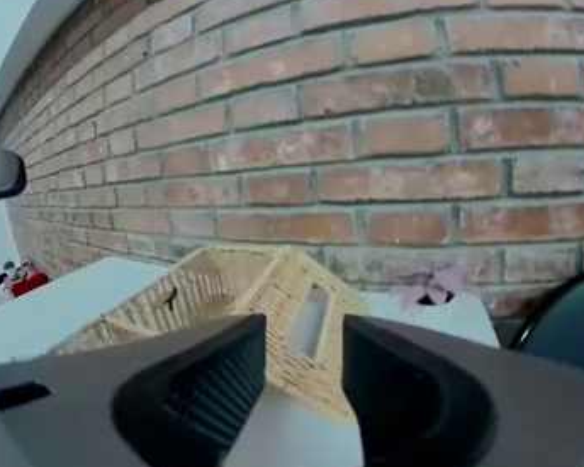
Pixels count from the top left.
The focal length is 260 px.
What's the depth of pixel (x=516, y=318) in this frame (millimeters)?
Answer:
About 284mm.
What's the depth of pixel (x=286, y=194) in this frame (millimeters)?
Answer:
About 355mm.
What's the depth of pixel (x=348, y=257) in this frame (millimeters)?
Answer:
About 351mm.
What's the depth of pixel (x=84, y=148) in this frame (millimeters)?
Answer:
About 544mm.
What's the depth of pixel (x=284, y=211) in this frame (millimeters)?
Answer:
About 366mm.
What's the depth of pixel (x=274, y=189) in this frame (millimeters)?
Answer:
About 360mm.
